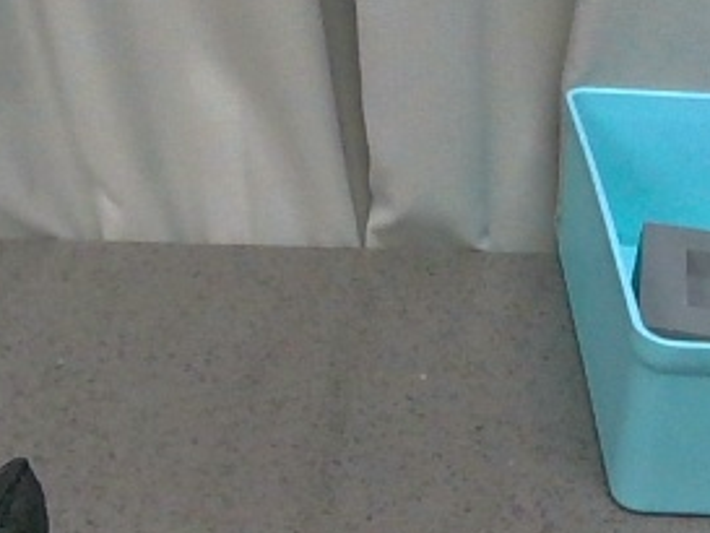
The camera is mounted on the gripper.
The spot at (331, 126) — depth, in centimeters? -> ~59.3 centimeters
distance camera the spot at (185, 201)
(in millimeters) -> ~630 millimeters
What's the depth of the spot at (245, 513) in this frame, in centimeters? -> ~45.1 centimeters
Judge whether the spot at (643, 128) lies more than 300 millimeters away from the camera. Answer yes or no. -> Yes
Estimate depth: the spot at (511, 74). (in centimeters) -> ~59.2 centimeters
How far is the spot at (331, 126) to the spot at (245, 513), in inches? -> ~9.4 inches
